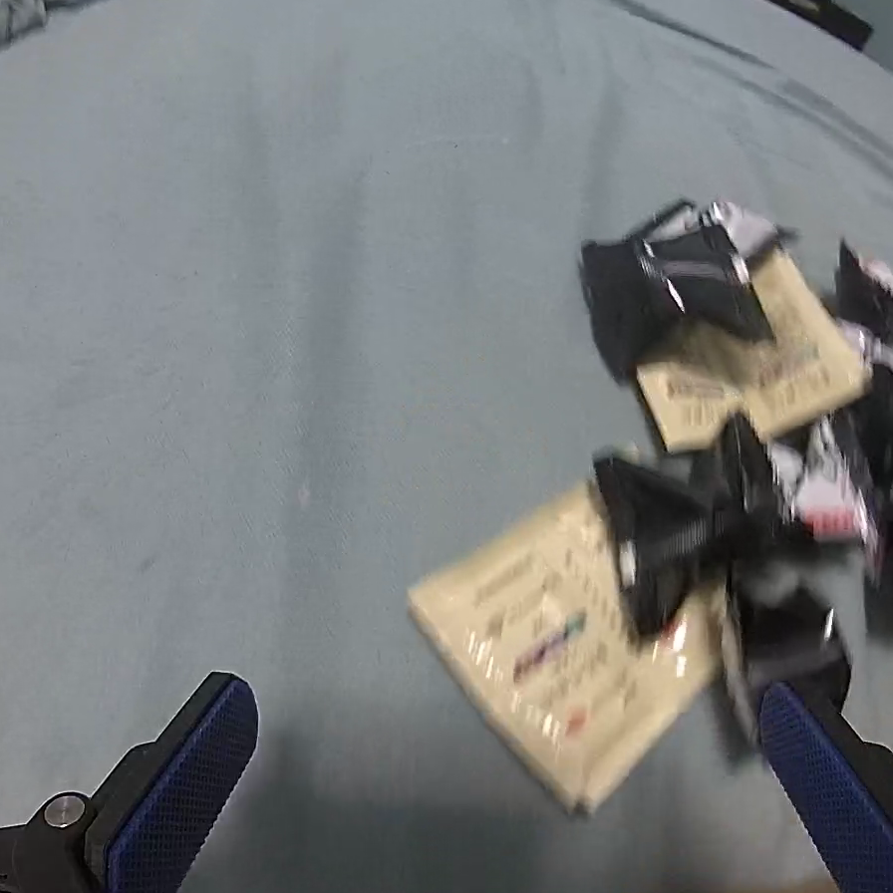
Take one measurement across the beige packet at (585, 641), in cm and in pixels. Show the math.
Real size: about 7.4 cm
Edge pixels: (493, 541), (665, 728)
Apparent size = sqrt((665 - 493)^2 + (728 - 541)^2) = 254 px
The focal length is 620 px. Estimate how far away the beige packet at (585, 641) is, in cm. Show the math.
Distance = focal length * real size / apparent size = 620 * 7.4 / 254 = 18.1 cm
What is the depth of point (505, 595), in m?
0.169
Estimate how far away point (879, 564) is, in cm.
19.9
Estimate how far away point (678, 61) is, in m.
0.347
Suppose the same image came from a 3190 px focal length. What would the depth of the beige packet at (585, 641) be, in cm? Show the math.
Distance = focal length * real size / apparent size = 3190 * 7.4 / 254 = 92.9 cm
